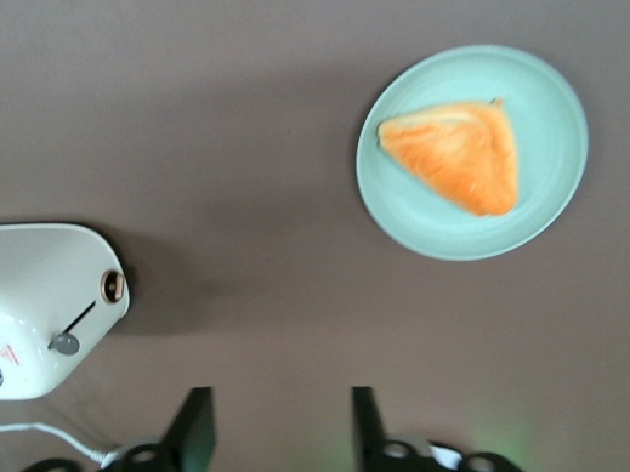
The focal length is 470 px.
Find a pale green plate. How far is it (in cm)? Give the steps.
Position in the image: (543, 106)
Endpoints: (357, 152), (586, 152)
Size in the image = 586 - 357 = 229 px
Actual size ≈ 20.4 cm
Distance = focal length · actual size / size in the image = 470 · 20.4 / 229 = 41.9 cm
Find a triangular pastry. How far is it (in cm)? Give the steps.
Position in the image: (457, 146)
Endpoints: (404, 168), (516, 154)
Size in the image = √((516 - 404)² + (168 - 154)²) = 113 px
Actual size ≈ 10.0 cm
Distance = focal length · actual size / size in the image = 470 · 10.0 / 113 = 41.6 cm
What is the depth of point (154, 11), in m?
0.429
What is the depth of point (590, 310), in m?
0.498
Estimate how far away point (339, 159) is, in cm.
46.5
